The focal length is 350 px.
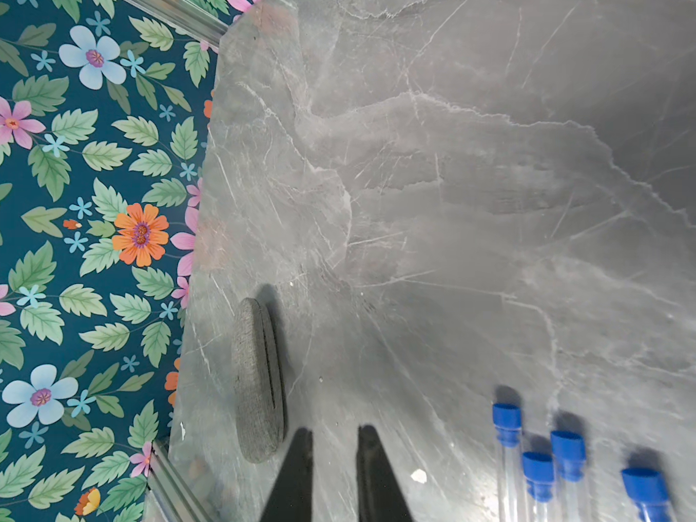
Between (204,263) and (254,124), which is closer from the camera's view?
(254,124)

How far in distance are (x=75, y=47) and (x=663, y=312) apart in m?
0.762

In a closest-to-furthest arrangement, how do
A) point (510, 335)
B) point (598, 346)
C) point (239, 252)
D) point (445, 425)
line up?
1. point (598, 346)
2. point (510, 335)
3. point (445, 425)
4. point (239, 252)

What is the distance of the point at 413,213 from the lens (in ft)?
0.947

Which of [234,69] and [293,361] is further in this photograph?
[234,69]

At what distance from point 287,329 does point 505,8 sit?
0.333m

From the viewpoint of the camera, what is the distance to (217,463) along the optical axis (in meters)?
0.467

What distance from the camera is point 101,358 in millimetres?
577

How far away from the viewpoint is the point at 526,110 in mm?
235

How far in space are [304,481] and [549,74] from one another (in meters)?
0.260

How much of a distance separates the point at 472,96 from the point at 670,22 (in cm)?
10.6

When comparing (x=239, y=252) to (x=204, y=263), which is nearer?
(x=239, y=252)

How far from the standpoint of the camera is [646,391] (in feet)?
0.605

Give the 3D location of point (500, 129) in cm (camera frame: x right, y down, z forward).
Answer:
(10.6, -8.7, 24.7)

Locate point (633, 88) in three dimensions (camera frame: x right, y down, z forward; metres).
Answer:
(0.157, -0.090, 0.198)

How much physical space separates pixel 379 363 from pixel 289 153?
0.262m

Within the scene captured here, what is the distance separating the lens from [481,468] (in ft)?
0.770

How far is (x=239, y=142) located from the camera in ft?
1.706

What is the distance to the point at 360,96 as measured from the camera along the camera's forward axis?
34.6 cm

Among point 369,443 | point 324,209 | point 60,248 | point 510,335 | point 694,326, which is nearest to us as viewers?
point 369,443

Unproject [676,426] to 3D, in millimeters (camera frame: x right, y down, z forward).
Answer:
(155, 73, 177)

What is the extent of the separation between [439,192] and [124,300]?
584 millimetres

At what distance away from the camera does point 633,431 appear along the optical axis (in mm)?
187
